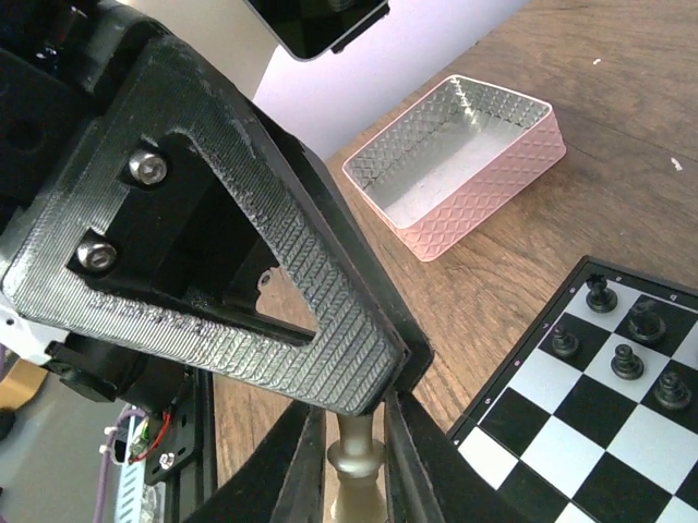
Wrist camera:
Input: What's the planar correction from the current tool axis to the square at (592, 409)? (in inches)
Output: 5.4 inches right and 4.1 inches down.
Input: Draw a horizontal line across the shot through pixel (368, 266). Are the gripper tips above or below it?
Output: Below.
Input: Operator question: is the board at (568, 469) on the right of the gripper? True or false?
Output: True.
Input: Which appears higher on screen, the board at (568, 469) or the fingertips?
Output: The fingertips.
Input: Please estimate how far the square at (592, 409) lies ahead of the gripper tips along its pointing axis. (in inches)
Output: 4.4 inches.
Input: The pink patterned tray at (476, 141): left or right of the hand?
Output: Right.
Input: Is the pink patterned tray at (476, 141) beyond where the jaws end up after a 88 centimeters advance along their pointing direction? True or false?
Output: False.
